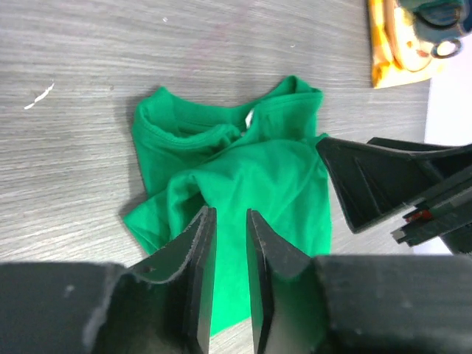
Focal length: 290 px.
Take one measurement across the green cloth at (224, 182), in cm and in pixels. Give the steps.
Physical size ≈ 20.5 cm
Opposite edges: (219, 106), (234, 323)
Size in pixels = √((234 - 219)² + (323 - 106)²) = 218 px
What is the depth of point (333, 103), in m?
0.385
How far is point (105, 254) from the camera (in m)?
0.228
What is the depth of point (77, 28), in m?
0.195
